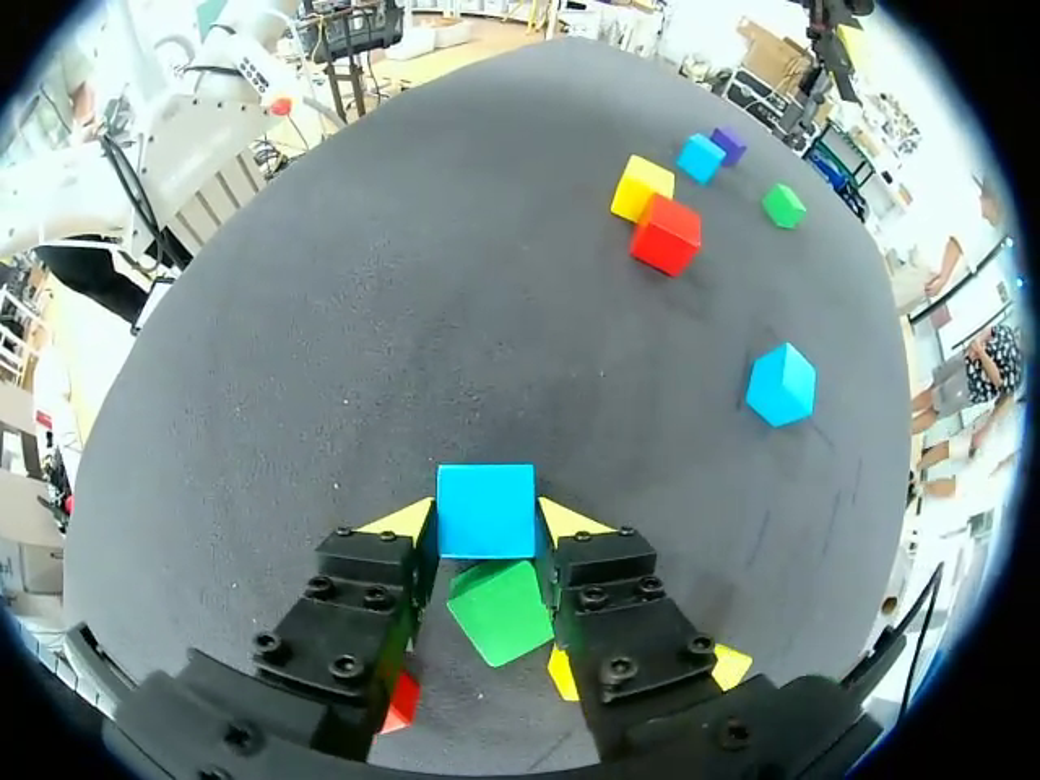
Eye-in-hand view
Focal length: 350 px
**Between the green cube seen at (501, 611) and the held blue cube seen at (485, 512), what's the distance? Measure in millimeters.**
Looks like 32 millimeters.

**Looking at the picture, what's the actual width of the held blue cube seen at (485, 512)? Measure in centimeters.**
My estimate is 3.0 centimeters.

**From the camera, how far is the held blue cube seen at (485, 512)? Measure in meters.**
That's 0.096 meters.

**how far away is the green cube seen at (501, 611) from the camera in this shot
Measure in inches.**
Around 3.4 inches.

